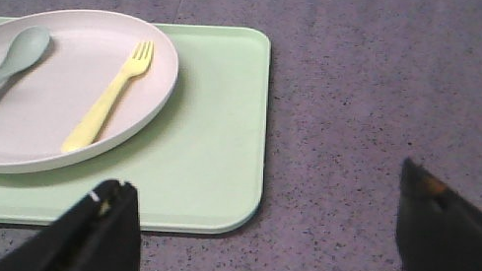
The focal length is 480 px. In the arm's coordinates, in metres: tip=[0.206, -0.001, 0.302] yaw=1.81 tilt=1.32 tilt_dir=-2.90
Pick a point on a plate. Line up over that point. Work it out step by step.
Plate: at (51, 94)
Going straight down, the gripper lands: below the image
Error right in the image ≈ -0.198 m
Error up in the image ≈ 0.285 m
Image right, in the arm's axes = (cos(yaw), sin(yaw)) = (cos(1.81), sin(1.81)) = (-0.237, 0.972)
Image up, in the arm's axes = (-sin(yaw), cos(yaw)) = (-0.972, -0.237)
Move = error right × image right + error up × image up = -0.198 × (-0.237, 0.972) + 0.285 × (-0.972, -0.237) = (-0.230, -0.260) m
Goal = tip + move = (0.206, -0.001) + (-0.230, -0.260) = (-0.024, -0.261) m
Distance to move = √((-0.230)² + (-0.260)²) = 0.347 m
Lined up before moving (within 0.02 m)? 0.347 ≥ 0.02, so no
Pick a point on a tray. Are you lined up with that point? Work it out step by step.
Tray: at (209, 149)
Going straight down, the gripper lands: below the image
Error right in the image ≈ -0.047 m
Error up in the image ≈ 0.215 m
Image right, in the arm's axes = (cos(yaw), sin(yaw)) = (cos(1.81), sin(1.81)) = (-0.237, 0.972)
Image up, in the arm's axes = (-sin(yaw), cos(yaw)) = (-0.972, -0.237)
Move = error right × image right + error up × image up = -0.047 × (-0.237, 0.972) + 0.215 × (-0.972, -0.237) = (-0.198, -0.097) m
Goal = tip + move = (0.206, -0.001) + (-0.198, -0.097) = (0.008, -0.098) m
Distance to move = √((-0.198)² + (-0.097)²) = 0.220 m
Lined up (within 0.02 m)? 0.220 ≥ 0.02, so no
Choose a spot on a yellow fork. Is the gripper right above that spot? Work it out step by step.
Yellow fork: at (110, 100)
Going straight down, the gripper lands: below the image
Error right in the image ≈ -0.137 m
Error up in the image ≈ 0.265 m
Image right, in the arm's axes = (cos(yaw), sin(yaw)) = (cos(1.81), sin(1.81)) = (-0.237, 0.972)
Image up, in the arm's axes = (-sin(yaw), cos(yaw)) = (-0.972, -0.237)
Move = error right × image right + error up × image up = -0.137 × (-0.237, 0.972) + 0.265 × (-0.972, -0.237) = (-0.225, -0.196) m
Goal = tip + move = (0.206, -0.001) + (-0.225, -0.196) = (-0.019, -0.197) m
Distance to move = √((-0.225)² + (-0.196)²) = 0.298 m
Lined up (within 0.02 m)? 0.298 ≥ 0.02, so no
